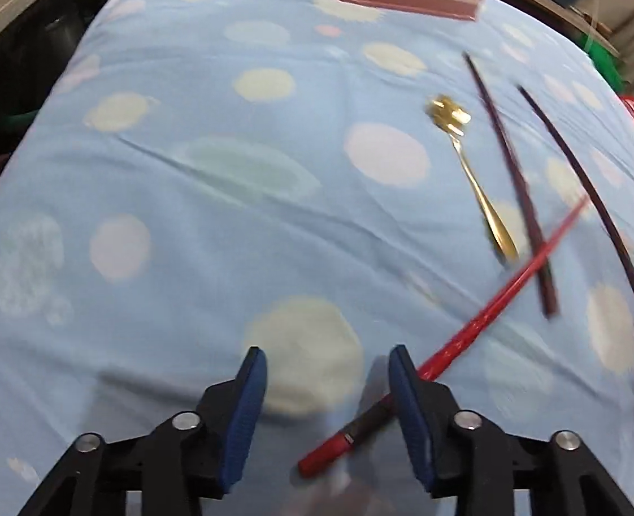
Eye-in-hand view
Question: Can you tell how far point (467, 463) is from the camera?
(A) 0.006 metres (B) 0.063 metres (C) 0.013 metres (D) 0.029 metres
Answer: (B)

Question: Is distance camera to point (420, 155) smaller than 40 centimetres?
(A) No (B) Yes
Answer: (B)

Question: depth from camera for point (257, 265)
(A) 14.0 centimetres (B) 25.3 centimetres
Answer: (A)

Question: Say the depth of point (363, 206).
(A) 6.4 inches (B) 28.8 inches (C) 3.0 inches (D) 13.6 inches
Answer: (A)

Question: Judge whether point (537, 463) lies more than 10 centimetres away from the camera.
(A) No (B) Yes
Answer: (A)

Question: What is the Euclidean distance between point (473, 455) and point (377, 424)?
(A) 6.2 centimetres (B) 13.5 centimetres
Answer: (A)

